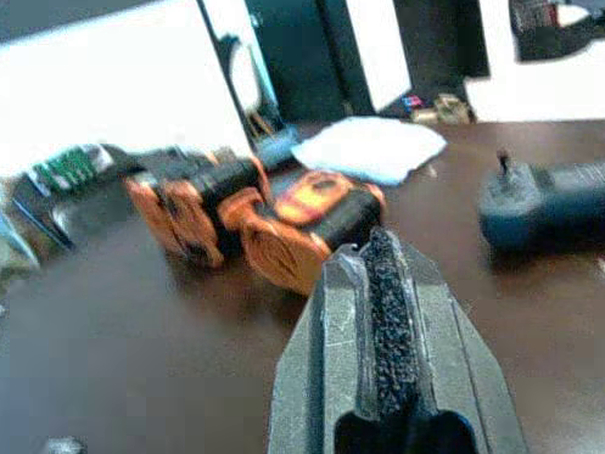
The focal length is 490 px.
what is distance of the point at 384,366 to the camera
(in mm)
75 millimetres or so.
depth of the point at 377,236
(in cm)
Roughly 10.9 centimetres.
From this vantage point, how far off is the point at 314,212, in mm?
I'd estimate 378 millimetres.
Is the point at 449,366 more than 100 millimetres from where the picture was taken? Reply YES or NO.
NO
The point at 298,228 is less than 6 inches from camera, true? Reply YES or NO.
NO
